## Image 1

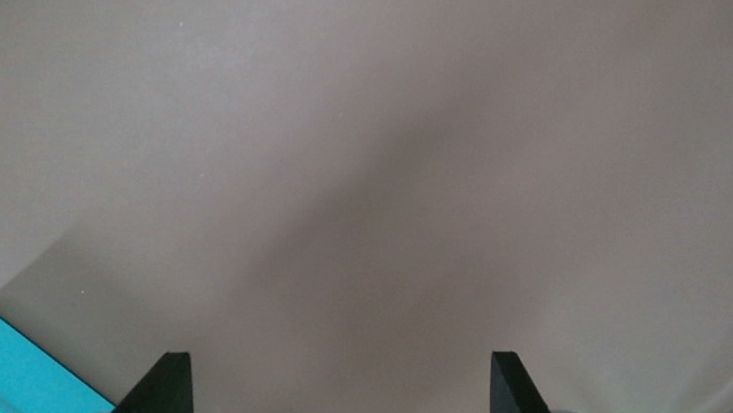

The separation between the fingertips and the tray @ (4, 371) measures 441 mm.
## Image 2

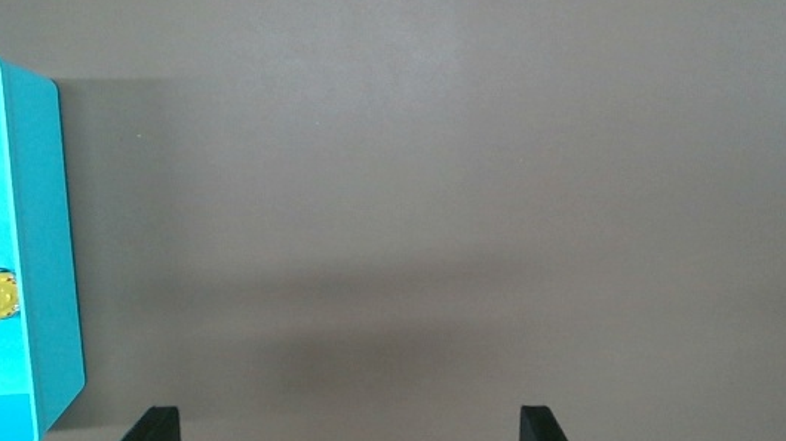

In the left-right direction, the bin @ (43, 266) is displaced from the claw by 283 mm to the left.
